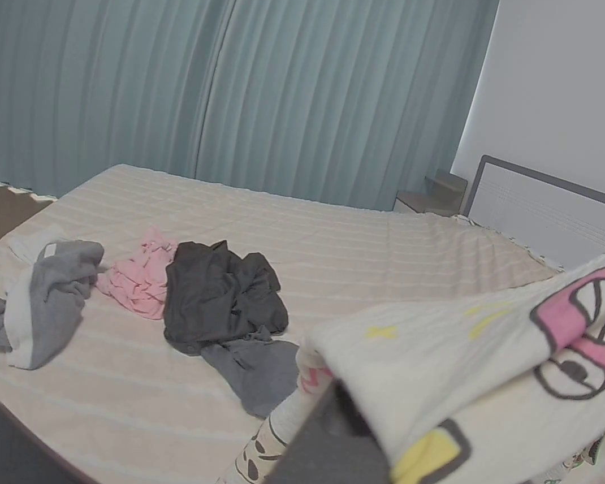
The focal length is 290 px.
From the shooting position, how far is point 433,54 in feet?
4.85

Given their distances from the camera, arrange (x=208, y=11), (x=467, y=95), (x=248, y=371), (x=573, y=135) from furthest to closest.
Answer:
(x=467, y=95), (x=208, y=11), (x=573, y=135), (x=248, y=371)

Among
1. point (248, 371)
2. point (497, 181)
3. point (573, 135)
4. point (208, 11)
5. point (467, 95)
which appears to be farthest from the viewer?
point (467, 95)

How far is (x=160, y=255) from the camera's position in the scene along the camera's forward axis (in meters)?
0.69

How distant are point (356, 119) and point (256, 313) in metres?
1.42

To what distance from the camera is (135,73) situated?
4.441 ft

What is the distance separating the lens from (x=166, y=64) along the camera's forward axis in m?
1.35

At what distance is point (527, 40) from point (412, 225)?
1.38 m

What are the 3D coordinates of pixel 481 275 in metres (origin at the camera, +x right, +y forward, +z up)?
(0.642, 0.958, -0.153)

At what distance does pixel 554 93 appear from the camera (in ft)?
3.27

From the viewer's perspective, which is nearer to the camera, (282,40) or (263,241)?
(263,241)

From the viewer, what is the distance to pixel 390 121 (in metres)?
1.68

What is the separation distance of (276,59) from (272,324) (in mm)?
1394

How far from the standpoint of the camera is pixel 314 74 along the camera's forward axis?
1.49 metres

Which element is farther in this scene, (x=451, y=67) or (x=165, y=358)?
(x=451, y=67)

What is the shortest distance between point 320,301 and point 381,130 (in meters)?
1.33

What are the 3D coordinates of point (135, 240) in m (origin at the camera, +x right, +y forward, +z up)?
(-0.470, 0.822, -0.013)

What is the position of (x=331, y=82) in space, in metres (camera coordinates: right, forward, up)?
(0.127, 1.515, 0.905)

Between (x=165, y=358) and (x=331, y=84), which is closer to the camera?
(x=165, y=358)

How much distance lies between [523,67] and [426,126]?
0.76m

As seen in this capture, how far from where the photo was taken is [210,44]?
1.32 metres

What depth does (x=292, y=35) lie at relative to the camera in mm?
1362

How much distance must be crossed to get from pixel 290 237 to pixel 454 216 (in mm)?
1174
